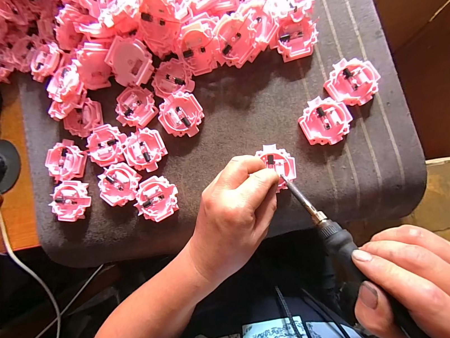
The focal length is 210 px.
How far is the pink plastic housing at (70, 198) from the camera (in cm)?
28.2
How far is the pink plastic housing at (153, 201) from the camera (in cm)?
26.7
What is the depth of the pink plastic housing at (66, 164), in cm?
29.0
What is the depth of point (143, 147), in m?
0.27
